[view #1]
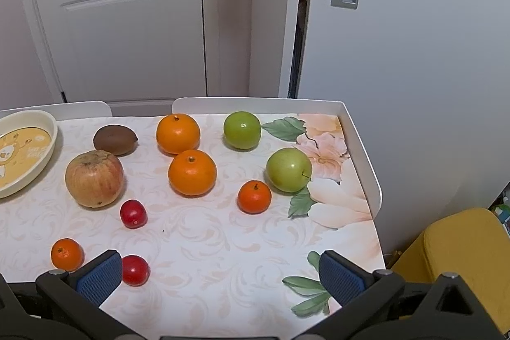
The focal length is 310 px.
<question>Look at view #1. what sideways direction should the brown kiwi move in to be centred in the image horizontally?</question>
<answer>right</answer>
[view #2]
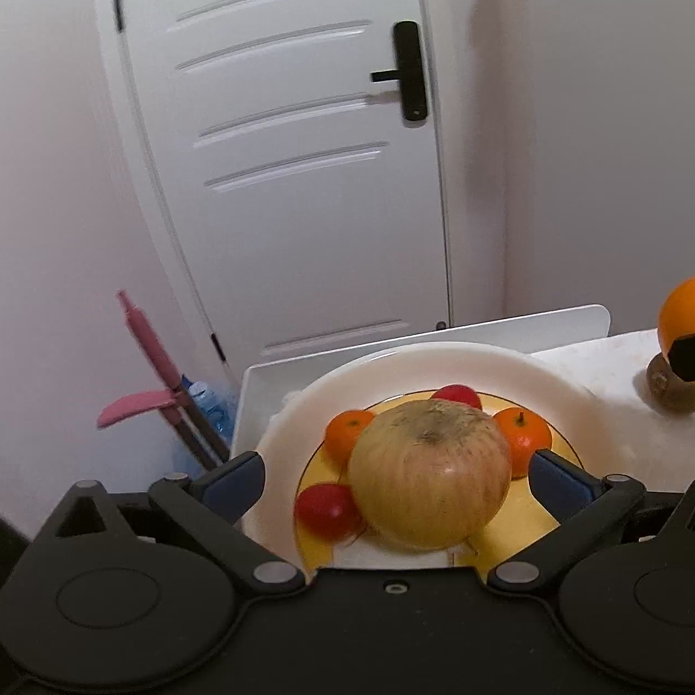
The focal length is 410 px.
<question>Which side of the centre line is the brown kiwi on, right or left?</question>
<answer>right</answer>
